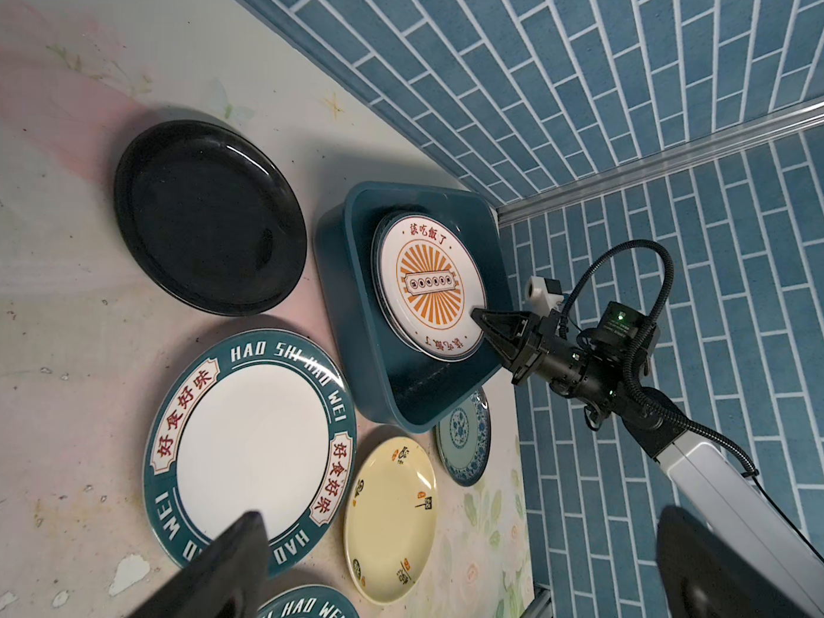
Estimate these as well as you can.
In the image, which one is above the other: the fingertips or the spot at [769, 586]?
the fingertips
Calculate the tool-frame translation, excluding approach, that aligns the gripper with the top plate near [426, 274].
3.7 centimeters left / 11.1 centimeters down
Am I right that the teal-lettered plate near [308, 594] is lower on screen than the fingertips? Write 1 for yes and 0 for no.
1
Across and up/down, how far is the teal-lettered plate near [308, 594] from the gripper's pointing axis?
12.5 centimeters left / 27.0 centimeters down
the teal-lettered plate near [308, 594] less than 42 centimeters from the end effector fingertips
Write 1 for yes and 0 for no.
1
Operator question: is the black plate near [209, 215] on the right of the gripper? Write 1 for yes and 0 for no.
0
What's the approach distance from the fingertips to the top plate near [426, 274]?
39.1 centimeters
